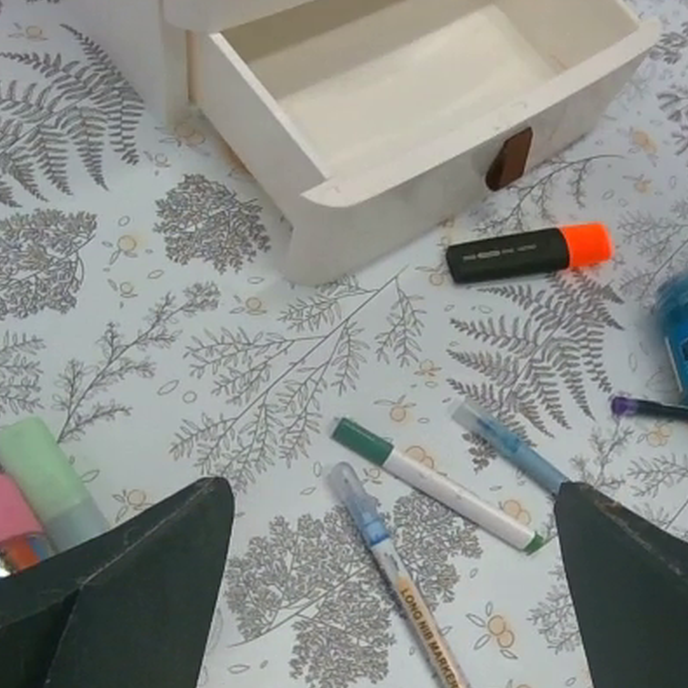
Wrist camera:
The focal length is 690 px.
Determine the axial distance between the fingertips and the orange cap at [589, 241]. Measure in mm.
about 267 millimeters
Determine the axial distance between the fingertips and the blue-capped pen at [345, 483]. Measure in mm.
about 106 millimeters
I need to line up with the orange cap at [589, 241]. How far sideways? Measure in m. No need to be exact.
right: 0.12 meters
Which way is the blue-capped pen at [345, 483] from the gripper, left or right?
left
